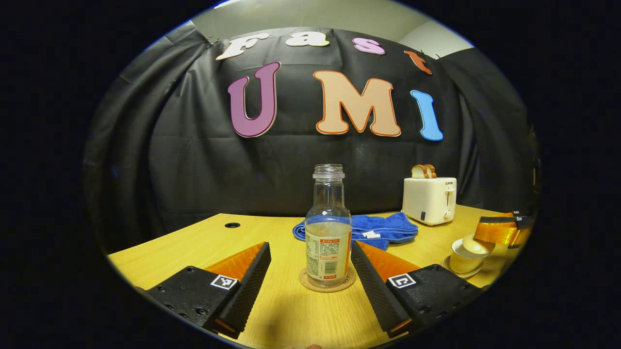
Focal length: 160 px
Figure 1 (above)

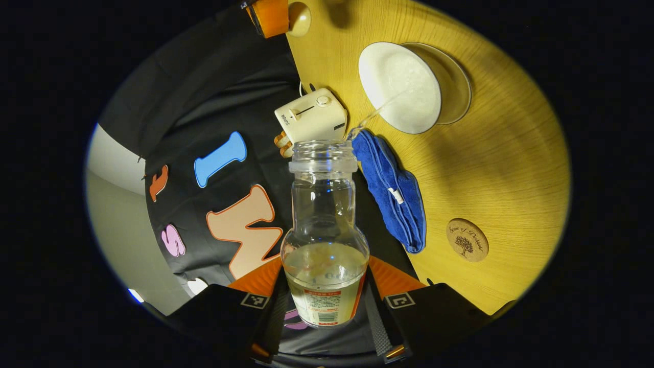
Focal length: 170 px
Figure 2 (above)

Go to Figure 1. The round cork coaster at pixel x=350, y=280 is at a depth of 17 centimeters.
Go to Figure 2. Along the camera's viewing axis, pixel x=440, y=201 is 20 centimeters out.
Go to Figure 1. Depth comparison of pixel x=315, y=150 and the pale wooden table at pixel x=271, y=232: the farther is pixel x=315, y=150.
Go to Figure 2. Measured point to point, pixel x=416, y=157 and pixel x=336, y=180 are 18 centimeters apart.
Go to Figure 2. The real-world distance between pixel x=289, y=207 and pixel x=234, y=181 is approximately 23 centimeters.
